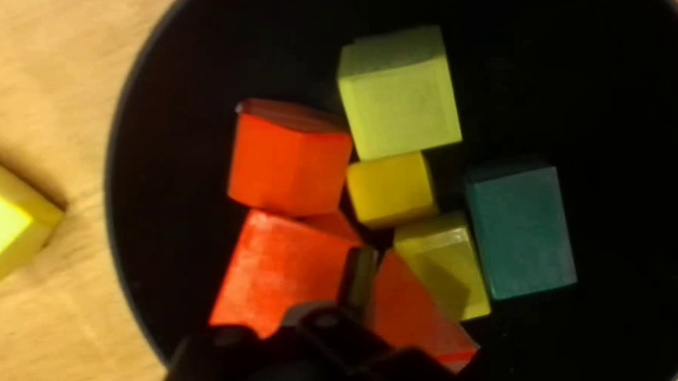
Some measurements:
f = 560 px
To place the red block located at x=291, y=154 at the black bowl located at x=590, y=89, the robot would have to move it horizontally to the right in the image.
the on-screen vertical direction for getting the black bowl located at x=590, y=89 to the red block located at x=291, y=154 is down
